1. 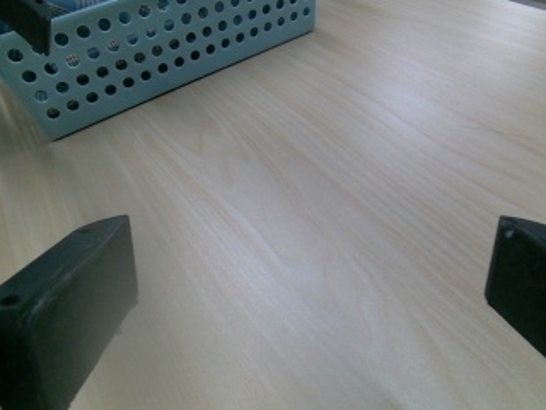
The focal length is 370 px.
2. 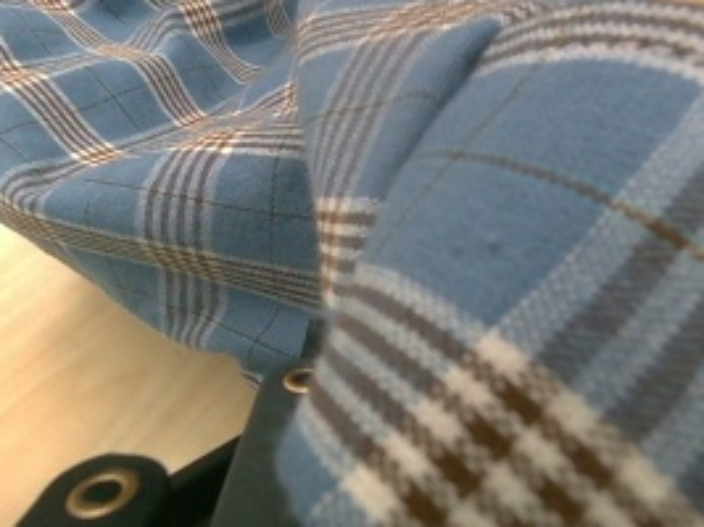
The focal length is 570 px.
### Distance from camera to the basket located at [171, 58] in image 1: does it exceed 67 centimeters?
nope

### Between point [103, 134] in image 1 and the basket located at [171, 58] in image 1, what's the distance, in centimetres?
8.1 centimeters

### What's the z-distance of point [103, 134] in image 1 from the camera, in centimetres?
29.0 centimeters

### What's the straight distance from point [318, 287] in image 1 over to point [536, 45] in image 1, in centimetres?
30.1 centimeters

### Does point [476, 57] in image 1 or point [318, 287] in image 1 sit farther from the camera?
point [476, 57] in image 1

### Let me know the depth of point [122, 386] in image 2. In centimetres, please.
20.3 centimeters

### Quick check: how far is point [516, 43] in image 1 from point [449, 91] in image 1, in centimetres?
10.0 centimeters

